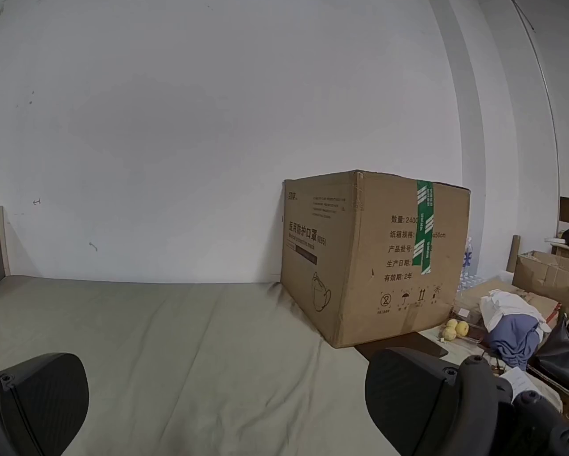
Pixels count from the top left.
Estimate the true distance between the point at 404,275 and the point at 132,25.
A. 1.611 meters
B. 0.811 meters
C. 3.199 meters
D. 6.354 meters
A. 1.611 meters
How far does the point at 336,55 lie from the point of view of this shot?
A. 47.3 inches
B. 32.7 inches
A. 47.3 inches
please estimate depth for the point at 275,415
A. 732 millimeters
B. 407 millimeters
B. 407 millimeters
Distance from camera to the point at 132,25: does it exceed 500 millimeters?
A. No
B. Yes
B. Yes
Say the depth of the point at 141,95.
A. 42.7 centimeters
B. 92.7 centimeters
B. 92.7 centimeters
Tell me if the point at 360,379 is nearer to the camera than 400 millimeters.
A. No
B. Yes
A. No
